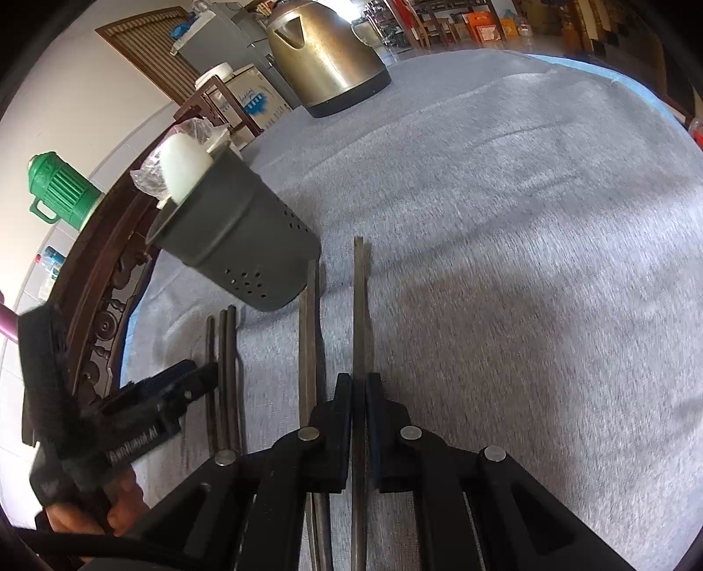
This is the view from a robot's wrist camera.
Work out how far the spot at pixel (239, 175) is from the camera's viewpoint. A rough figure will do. 13 cm.
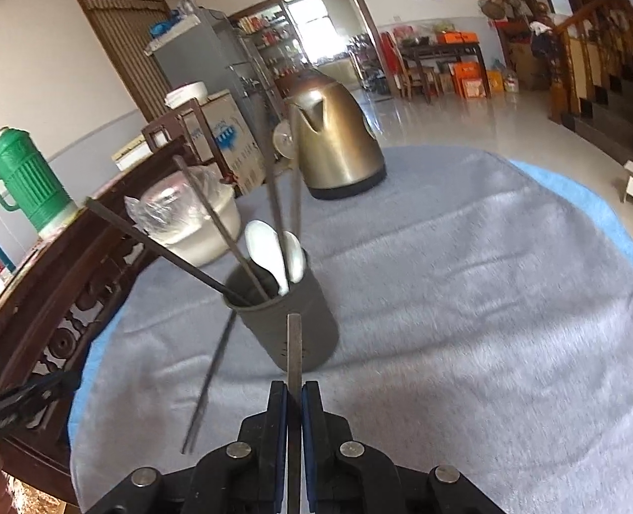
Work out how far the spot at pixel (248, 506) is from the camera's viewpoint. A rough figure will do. 6 cm.
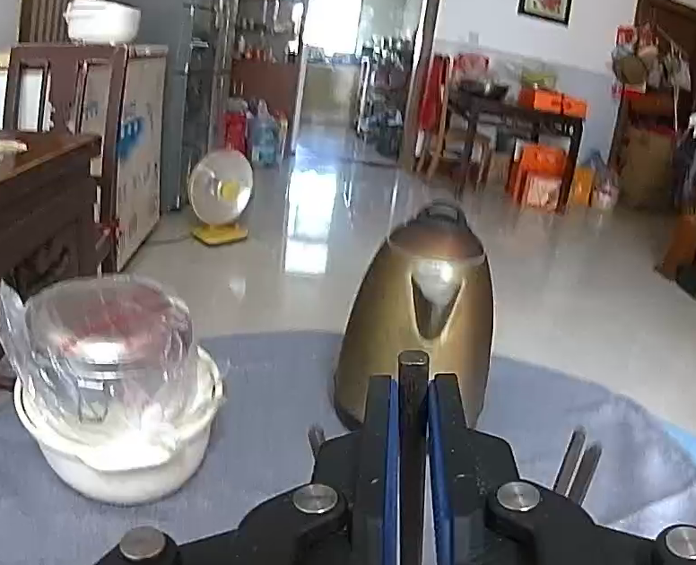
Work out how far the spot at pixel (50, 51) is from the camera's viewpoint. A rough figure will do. 128 cm.
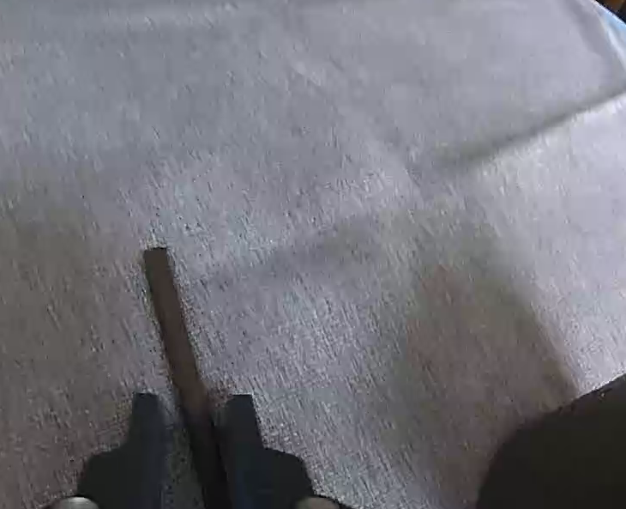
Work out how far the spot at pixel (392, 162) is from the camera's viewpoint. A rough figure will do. 20 cm.
